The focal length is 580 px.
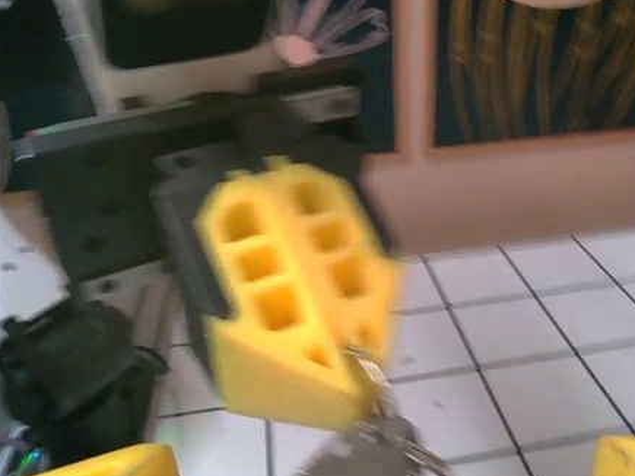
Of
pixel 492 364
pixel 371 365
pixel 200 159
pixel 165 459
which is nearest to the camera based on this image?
pixel 165 459

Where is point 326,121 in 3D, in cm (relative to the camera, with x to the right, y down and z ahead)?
(0.3, -3.7, 18.7)

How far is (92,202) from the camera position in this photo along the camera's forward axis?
0.506 feet

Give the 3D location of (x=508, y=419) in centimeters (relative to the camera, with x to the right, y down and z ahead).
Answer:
(16.5, 15.7, 47.8)

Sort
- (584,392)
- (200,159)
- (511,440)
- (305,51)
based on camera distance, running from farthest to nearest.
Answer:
(305,51)
(584,392)
(511,440)
(200,159)

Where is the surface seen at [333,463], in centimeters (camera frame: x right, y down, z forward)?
(0.4, 5.6, 14.2)

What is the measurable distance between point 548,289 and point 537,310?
0.04 m

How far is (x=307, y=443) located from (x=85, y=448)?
0.17m

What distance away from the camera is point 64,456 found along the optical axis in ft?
1.48

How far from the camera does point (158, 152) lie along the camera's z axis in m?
0.15

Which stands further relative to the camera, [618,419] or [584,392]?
[584,392]

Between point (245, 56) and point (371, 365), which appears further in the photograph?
point (245, 56)

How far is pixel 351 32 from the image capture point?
0.66 meters

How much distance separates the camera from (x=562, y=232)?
0.80 metres

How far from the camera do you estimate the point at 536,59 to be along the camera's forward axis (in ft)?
2.26

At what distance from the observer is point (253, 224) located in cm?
14.3

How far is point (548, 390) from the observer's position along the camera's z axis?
1.645 ft

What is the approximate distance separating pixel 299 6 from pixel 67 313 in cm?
40.4

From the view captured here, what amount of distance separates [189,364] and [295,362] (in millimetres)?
485

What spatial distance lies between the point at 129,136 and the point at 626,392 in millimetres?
498

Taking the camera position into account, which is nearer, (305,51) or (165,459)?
(165,459)

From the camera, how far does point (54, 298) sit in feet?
1.39

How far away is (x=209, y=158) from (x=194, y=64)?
27 millimetres
